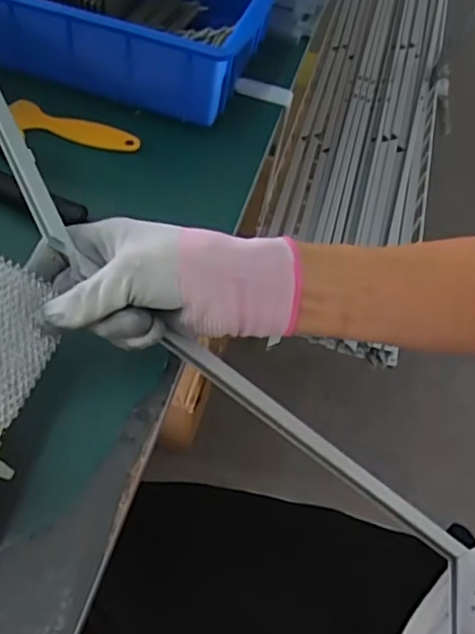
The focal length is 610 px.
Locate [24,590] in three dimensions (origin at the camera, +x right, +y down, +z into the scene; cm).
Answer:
(-11.0, 13.9, 31.9)

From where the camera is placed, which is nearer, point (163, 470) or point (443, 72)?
point (443, 72)

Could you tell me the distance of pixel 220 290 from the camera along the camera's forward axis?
0.337 meters

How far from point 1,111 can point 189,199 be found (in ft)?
0.644

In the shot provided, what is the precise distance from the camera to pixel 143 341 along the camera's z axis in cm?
34.8

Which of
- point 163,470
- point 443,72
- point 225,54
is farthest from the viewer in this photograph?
point 163,470

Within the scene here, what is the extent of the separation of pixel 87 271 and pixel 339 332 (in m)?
0.157

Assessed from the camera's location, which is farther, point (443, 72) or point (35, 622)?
point (443, 72)

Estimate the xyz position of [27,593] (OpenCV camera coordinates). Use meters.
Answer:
(-0.108, 0.140, 0.318)

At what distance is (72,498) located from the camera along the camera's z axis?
34.9cm

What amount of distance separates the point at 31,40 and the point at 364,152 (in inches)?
18.16

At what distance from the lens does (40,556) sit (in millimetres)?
328

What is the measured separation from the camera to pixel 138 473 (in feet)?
1.196

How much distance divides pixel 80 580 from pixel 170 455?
2.412 feet

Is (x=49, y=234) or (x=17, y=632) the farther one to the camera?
(x=49, y=234)

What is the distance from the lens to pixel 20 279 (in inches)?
13.40

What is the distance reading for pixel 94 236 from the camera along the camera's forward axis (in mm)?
353

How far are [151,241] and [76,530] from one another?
0.164 m

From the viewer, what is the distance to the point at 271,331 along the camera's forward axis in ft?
1.210

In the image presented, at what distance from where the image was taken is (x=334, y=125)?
85.8cm

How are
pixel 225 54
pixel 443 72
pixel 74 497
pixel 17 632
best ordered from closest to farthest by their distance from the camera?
pixel 17 632 < pixel 74 497 < pixel 225 54 < pixel 443 72

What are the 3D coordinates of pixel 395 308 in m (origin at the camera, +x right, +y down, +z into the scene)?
(0.096, -0.006, 0.379)

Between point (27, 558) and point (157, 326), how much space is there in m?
0.139
